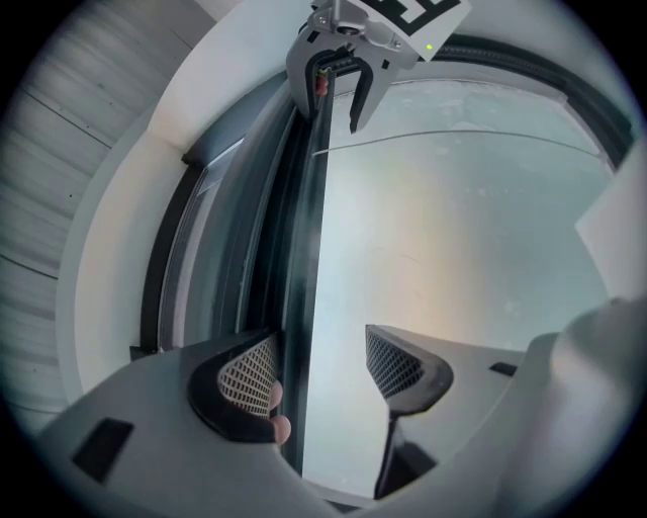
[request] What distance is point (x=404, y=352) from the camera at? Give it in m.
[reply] It's roughly 0.061 m from the lens.
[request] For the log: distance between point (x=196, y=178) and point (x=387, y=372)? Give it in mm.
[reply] It's about 937 mm.
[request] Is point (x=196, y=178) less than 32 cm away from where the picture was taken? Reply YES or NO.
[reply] NO
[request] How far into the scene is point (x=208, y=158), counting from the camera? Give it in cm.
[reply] Somewhere near 52.8 cm.
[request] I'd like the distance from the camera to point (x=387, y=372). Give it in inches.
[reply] Point (x=387, y=372) sits about 2.9 in away.
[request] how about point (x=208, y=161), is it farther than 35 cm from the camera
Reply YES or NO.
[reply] YES
